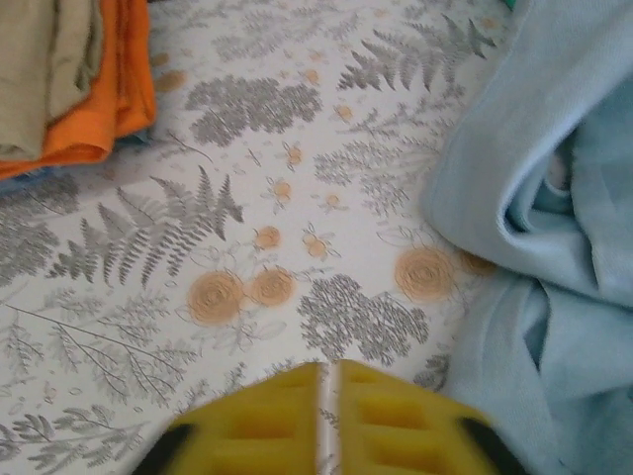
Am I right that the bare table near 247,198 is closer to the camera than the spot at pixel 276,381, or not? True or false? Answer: False.
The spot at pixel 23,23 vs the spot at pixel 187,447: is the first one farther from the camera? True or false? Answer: True.
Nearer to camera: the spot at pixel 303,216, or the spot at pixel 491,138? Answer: The spot at pixel 491,138.
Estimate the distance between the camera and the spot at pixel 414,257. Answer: 271 mm.
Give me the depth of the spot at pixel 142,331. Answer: 266 mm.
